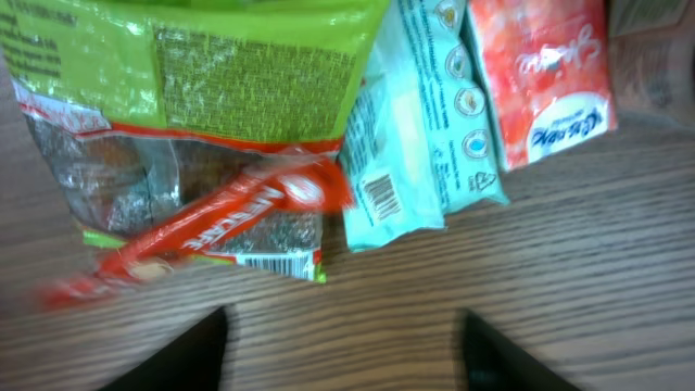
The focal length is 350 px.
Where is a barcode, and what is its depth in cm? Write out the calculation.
Location: (380, 190)
Edges: (371, 202), (395, 192)
Size in the image = √((395 − 371)² + (202 − 192)²) = 26 px
Actual size ≈ 1.3 cm
Depth = focal length × actual size / size in the image = 350 × 1.3 / 26 = 17.5 cm
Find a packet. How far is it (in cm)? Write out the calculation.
Location: (536, 38)
Edges: (484, 85), (607, 72)
Size in the image = √((607 − 484)² + (85 − 72)²) = 124 px
Actual size ≈ 4.8 cm
Depth = focal length × actual size / size in the image = 350 × 4.8 / 124 = 13.5 cm
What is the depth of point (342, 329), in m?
0.225
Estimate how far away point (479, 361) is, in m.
0.076
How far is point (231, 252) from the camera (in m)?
0.177
